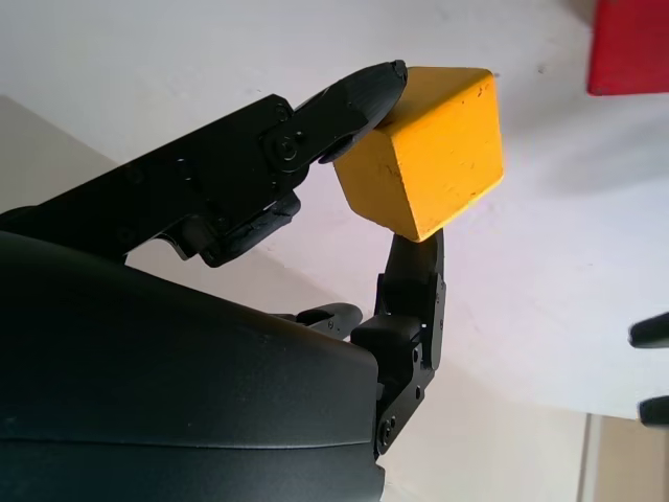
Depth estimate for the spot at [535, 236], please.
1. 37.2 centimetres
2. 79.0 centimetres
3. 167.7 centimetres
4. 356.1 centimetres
1
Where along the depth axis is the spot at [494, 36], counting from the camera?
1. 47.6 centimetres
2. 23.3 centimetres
2
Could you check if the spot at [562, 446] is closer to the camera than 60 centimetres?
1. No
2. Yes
1
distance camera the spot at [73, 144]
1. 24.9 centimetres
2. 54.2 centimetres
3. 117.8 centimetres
2
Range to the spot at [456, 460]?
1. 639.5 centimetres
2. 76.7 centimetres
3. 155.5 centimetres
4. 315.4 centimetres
2
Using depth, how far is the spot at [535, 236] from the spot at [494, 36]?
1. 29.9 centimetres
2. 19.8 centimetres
2
